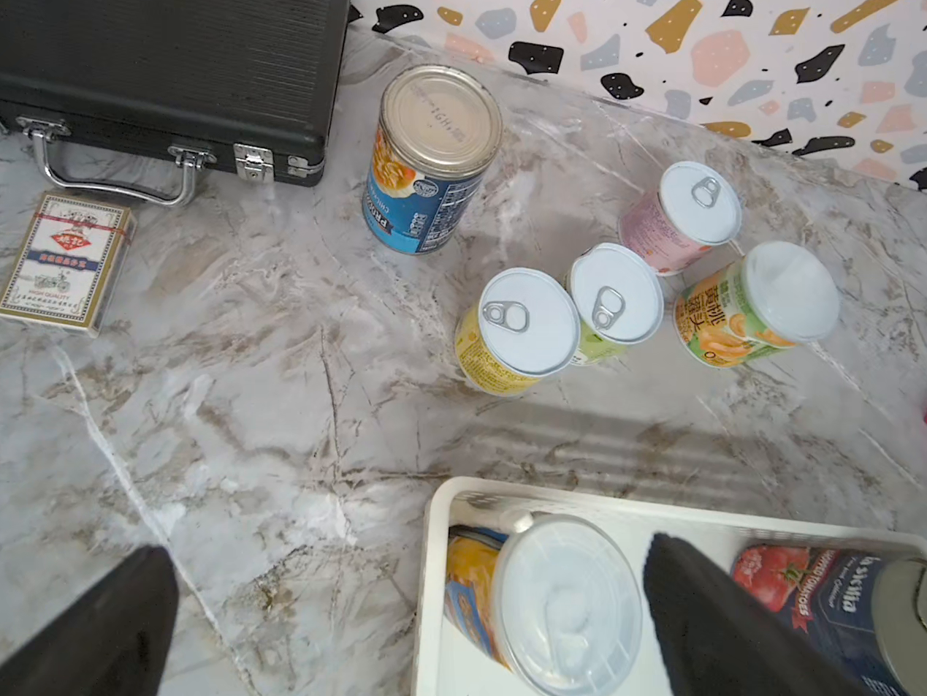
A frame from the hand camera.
According to the wrist camera, the black briefcase sits relative to the claw's center line at 9.1 centimeters up.
Your fingertips get to the navy can near (441, 120) if you move the hand 2.1 centimeters right, 3.3 centimeters up and 27.7 centimeters forward.
The distance separating the white basket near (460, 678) from the fingertips is 28.2 centimeters.
